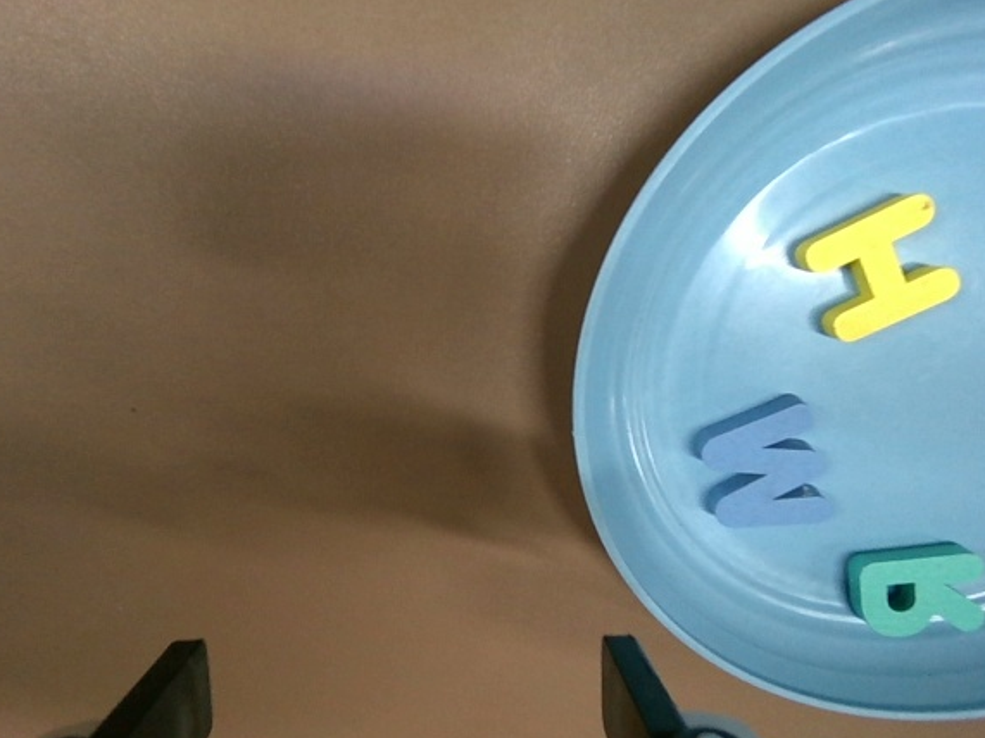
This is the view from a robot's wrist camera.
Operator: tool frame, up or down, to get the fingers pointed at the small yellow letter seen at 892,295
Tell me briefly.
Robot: It's up in the gripper's frame.
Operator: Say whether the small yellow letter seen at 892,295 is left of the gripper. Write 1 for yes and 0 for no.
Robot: 0
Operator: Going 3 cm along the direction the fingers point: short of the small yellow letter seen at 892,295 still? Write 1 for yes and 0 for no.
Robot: 0
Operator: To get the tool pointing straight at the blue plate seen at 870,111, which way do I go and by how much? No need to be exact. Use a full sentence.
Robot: Getting the TCP in line with the blue plate seen at 870,111 takes 11 cm to the right and 13 cm up.
